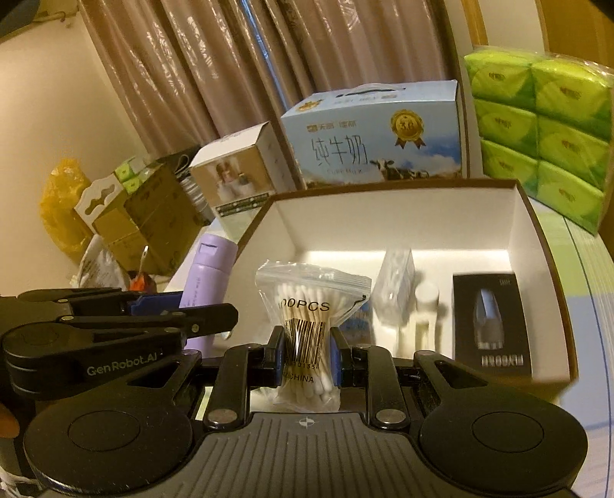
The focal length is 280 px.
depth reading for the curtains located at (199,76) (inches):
45.6
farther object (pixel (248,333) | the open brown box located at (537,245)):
pixel (248,333)
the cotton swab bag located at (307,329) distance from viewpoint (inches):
5.3
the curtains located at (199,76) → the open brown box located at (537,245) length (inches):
60.8
